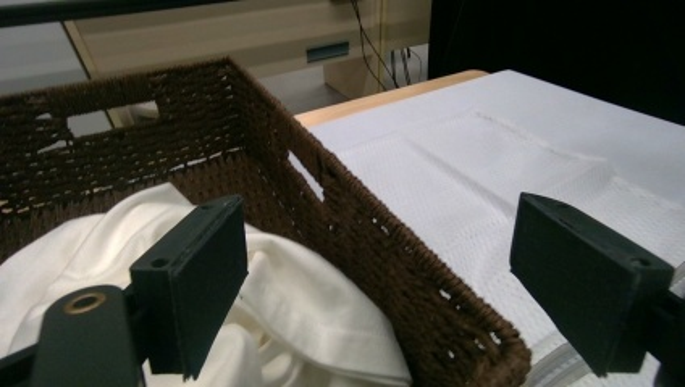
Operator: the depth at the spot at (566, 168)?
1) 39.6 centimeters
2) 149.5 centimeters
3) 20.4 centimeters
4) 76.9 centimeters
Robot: 1)
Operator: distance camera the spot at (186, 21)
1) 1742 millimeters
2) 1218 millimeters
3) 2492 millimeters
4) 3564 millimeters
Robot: 2)
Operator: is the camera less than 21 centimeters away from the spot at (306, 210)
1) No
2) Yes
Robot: 1)
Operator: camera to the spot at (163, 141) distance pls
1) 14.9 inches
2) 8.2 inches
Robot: 1)
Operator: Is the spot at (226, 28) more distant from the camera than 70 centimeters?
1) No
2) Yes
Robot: 2)
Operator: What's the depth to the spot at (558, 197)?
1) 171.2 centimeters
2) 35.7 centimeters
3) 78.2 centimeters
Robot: 2)
